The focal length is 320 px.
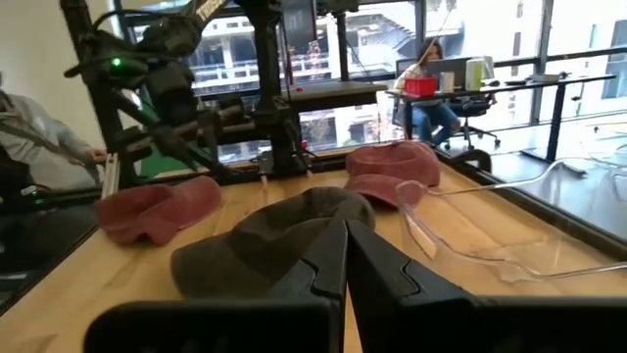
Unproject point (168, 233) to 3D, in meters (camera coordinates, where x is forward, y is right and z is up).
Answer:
(0.521, -0.248, -0.092)

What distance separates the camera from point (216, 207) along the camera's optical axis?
62.6cm

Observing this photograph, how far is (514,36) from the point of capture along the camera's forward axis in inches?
137.70

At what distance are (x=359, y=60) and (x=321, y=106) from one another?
2.567m

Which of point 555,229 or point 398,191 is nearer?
point 555,229

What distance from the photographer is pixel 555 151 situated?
3.146 metres

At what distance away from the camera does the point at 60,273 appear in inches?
17.87

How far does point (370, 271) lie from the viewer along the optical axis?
0.075 m

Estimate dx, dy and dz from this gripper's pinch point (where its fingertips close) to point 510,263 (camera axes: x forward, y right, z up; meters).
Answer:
(0.272, 0.220, -0.085)

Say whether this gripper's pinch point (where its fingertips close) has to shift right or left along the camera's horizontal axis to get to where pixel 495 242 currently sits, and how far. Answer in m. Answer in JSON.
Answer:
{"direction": "right", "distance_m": 0.226}

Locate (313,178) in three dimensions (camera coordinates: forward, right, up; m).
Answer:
(0.738, -0.016, -0.002)

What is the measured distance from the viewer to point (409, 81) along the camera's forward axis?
2.546m

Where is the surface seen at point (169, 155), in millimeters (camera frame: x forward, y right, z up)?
(452, -214, 32)

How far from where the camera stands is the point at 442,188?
61.3cm

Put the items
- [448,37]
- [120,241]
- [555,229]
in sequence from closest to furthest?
[555,229] → [120,241] → [448,37]

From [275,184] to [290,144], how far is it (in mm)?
101

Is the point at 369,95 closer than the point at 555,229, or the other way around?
the point at 555,229

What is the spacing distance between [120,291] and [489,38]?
4.115 metres

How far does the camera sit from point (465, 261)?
15.56 inches

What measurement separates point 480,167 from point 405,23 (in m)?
3.229

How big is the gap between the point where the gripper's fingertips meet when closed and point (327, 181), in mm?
600

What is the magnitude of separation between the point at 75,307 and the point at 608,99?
496.3 cm

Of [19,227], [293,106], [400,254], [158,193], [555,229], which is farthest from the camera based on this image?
[293,106]

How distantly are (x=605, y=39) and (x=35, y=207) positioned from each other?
16.335ft

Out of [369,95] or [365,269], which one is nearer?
[365,269]

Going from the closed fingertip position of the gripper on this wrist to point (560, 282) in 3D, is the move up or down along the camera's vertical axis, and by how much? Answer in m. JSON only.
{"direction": "down", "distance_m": 0.095}

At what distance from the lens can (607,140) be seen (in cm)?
330.8
